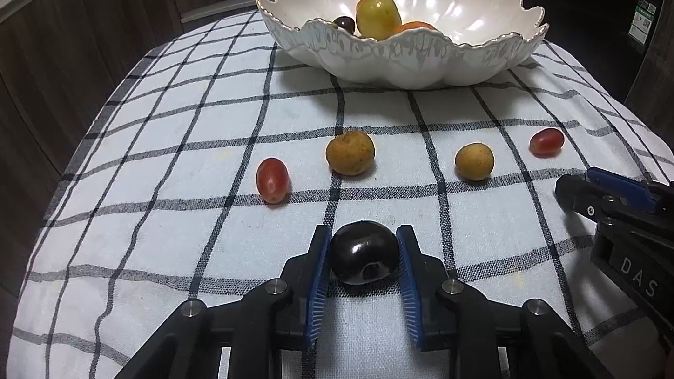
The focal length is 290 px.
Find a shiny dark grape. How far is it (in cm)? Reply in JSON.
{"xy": [365, 258], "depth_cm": 10.2}
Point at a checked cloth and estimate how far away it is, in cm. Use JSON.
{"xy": [179, 262], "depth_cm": 12.4}
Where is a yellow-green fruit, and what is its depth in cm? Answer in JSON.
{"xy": [377, 15], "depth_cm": 25.0}
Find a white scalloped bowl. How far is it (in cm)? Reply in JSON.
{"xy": [482, 52], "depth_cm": 16.3}
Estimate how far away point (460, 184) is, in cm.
16.0
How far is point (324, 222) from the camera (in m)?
0.14
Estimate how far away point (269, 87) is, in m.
0.24
